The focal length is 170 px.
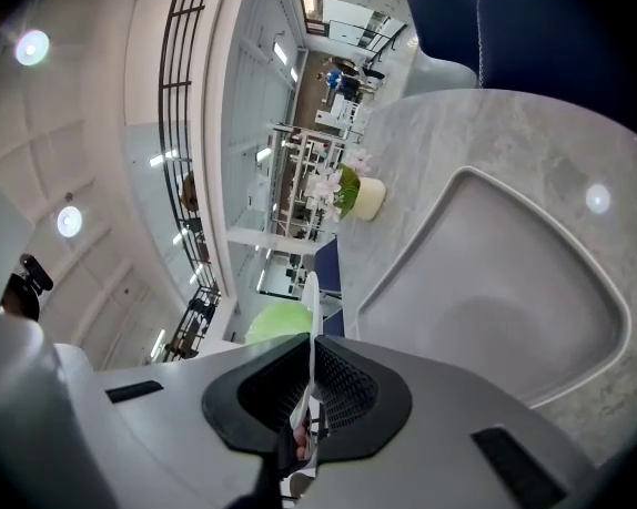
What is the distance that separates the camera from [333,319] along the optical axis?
2.341ft

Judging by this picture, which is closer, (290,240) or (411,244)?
(411,244)

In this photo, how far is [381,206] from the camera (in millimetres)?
476

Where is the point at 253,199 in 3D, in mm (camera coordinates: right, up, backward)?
(-1099, 947, -2666)

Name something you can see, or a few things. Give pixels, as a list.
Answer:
- dish (313, 299)
- cabbage (279, 324)
- tray (498, 299)

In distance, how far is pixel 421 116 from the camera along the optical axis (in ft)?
1.01

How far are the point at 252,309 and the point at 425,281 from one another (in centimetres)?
594.4

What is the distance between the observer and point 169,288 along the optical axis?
487.6cm

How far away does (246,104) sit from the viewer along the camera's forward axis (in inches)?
106.71

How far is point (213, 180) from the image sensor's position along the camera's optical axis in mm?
2414

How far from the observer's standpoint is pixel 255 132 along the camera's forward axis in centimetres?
361.4

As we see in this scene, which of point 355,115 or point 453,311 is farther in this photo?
point 355,115

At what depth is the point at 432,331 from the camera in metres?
0.21

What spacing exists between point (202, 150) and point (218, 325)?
13.975 feet

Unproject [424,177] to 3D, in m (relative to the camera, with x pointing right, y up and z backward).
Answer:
(0.219, 0.157, -0.298)

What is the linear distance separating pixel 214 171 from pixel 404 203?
2990 millimetres

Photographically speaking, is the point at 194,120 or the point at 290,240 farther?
the point at 290,240

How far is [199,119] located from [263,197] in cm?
158.7
